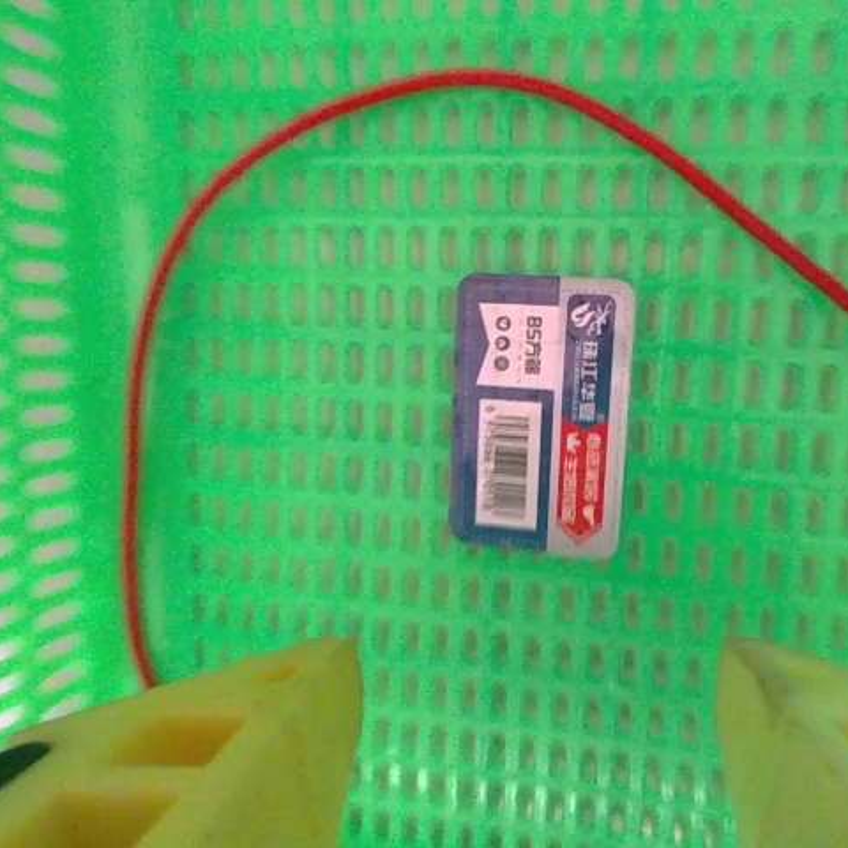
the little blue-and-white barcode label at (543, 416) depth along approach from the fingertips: 0.054 metres
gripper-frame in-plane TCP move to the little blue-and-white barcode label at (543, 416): 0.001 metres to the right, then 0.012 metres up
